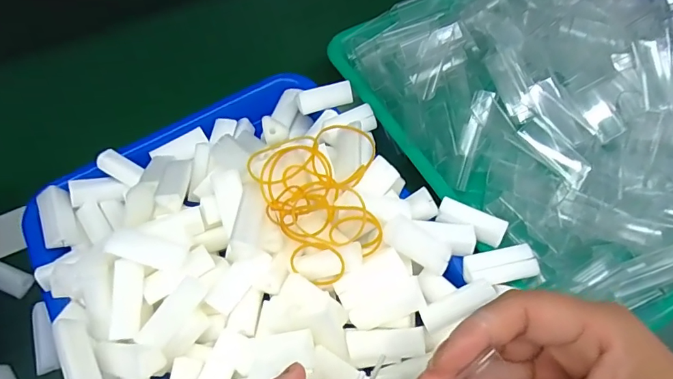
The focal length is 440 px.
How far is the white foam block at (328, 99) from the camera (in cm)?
35.9
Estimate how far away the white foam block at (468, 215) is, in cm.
30.0
